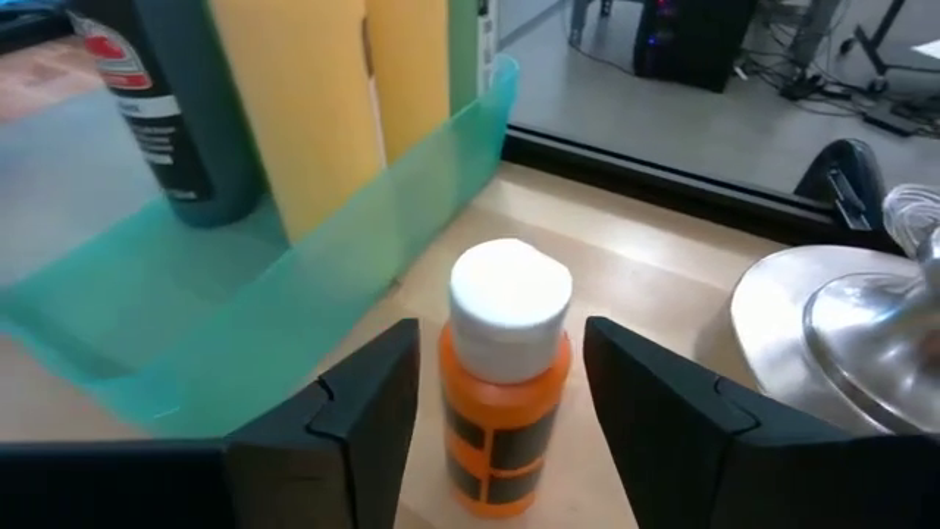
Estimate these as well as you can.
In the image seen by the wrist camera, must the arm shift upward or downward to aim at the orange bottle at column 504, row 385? down
